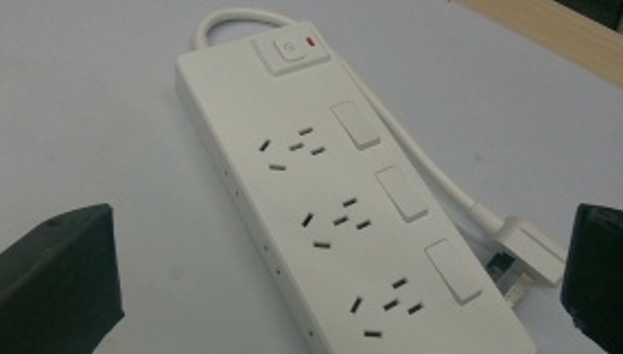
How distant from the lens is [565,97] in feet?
1.074

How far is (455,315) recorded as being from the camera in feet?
0.689

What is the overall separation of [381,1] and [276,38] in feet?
0.359

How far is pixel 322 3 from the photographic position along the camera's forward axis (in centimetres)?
32.7

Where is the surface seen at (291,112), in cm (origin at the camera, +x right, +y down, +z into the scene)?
(-1.0, -3.3, 24.7)

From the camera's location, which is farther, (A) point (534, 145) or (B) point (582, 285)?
(A) point (534, 145)

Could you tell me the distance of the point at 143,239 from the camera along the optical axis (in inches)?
8.82

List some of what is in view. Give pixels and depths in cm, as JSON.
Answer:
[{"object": "power strip", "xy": [346, 226], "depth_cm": 22.1}]

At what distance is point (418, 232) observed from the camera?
22.7 centimetres

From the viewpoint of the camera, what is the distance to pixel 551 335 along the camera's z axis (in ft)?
0.794

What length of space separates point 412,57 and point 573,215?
13.8cm

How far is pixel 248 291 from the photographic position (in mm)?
222

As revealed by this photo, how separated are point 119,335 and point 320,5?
0.241 metres

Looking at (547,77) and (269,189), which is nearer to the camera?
(269,189)

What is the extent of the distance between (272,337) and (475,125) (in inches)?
7.12

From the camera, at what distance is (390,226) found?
0.740 ft

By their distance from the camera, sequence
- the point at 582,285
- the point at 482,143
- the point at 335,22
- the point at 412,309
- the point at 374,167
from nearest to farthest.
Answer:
1. the point at 582,285
2. the point at 412,309
3. the point at 374,167
4. the point at 482,143
5. the point at 335,22

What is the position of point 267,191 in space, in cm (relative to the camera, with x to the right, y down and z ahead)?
(-2.1, 0.7, 22.3)
